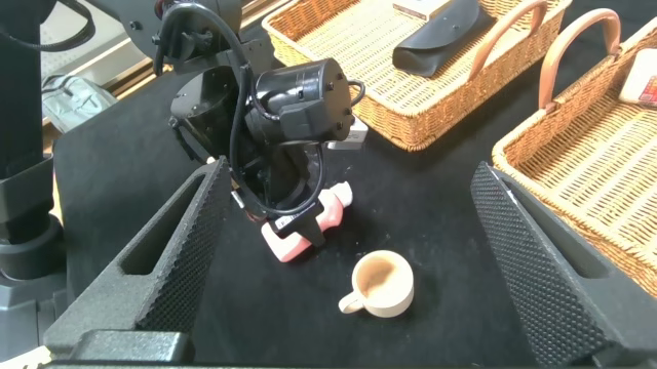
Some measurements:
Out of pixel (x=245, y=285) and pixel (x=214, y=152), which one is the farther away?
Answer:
pixel (x=245, y=285)
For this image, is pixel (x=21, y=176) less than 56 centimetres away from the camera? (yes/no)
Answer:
yes
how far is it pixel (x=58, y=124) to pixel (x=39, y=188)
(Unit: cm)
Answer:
163.0 centimetres
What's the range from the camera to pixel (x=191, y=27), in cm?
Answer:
21.8 centimetres
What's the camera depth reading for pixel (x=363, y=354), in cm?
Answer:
30.8 centimetres
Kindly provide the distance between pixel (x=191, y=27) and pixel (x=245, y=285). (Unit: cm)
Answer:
27.2 centimetres
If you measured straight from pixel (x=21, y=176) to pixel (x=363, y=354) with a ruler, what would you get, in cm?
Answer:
44.2 centimetres
